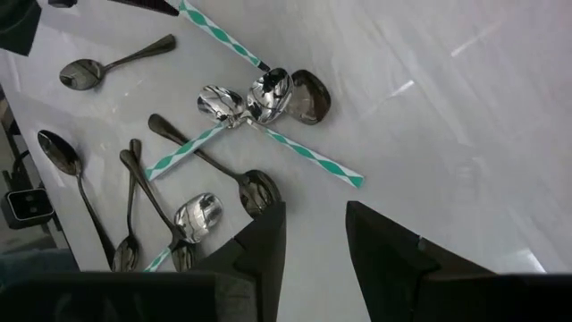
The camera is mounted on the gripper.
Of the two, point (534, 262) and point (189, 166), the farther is point (189, 166).
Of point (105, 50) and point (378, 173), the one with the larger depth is point (105, 50).
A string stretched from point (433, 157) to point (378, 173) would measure 0.04 m.
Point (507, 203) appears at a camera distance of 0.20 m.
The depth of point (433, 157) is 0.22 m.
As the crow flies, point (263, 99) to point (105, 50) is 0.25 m.
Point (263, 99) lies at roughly 0.25 m from the camera.
